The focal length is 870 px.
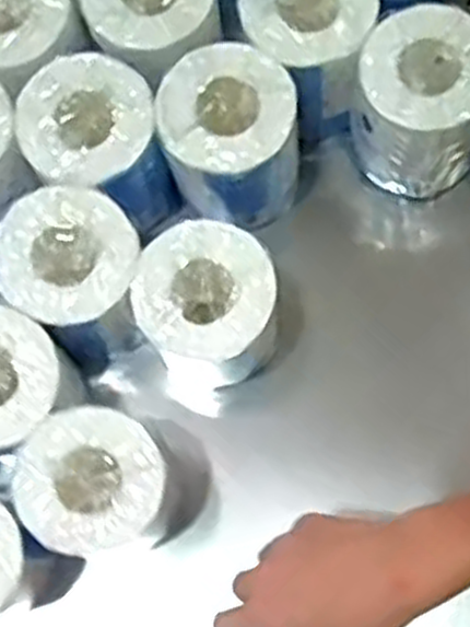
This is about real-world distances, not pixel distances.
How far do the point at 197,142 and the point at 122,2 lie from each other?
0.12 meters

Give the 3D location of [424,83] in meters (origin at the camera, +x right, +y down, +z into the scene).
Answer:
(0.131, -0.155, 0.616)

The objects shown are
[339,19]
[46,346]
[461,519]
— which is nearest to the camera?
[461,519]

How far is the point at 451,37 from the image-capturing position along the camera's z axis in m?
0.63

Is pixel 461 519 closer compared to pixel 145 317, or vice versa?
pixel 461 519

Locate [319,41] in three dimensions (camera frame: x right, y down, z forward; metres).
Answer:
(0.061, -0.190, 0.645)

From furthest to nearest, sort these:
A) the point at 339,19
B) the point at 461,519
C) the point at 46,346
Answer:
the point at 339,19, the point at 46,346, the point at 461,519

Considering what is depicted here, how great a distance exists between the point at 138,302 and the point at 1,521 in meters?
0.17

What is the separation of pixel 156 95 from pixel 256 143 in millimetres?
76

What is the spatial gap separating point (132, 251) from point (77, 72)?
134mm

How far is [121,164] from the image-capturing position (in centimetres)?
62.3

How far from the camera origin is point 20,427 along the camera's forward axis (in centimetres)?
56.8

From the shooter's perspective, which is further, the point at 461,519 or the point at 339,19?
the point at 339,19

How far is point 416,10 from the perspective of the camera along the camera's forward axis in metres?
0.64

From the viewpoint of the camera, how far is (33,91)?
2.082 ft

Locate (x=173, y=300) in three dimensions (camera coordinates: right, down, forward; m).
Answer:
(-0.040, -0.007, 0.590)

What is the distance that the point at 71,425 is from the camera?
565mm

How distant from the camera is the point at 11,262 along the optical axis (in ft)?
1.97

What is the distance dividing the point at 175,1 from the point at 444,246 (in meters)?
0.27

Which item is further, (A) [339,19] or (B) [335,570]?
(A) [339,19]

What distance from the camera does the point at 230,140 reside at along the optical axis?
0.62m

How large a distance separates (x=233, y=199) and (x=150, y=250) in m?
0.11

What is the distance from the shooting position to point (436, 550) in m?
0.42
